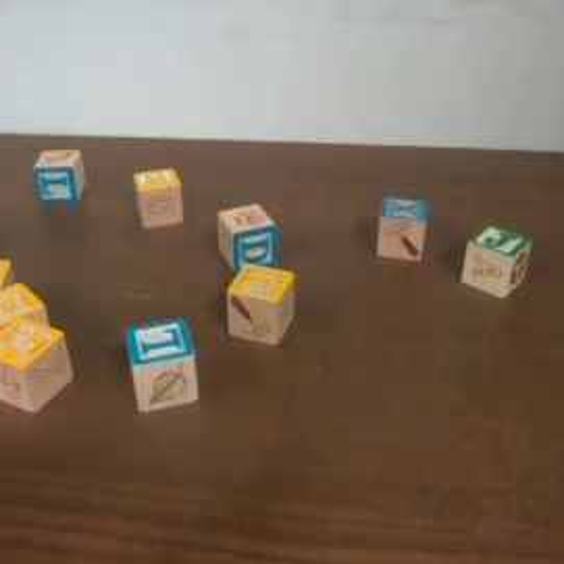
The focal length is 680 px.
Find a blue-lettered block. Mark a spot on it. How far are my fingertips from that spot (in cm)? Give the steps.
Where the fingertips would meet: pixel (275, 470), depth ≈ 9.5 cm
Blue-lettered block: pixel (161, 346), depth ≈ 33.3 cm
Forward = object depth − fingertip depth = 33.3 − 9.5 = 23.8 cm
Right of the fingertips ≈ -5.7 cm
Down from the fingertips ≈ 2.6 cm
Distance = √(forward² + right² + down²) = √(23.8² + (-5.7)² + 2.6²) = 24.6 cm
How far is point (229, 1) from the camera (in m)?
0.58
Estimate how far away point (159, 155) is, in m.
0.61
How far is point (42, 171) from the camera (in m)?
0.52
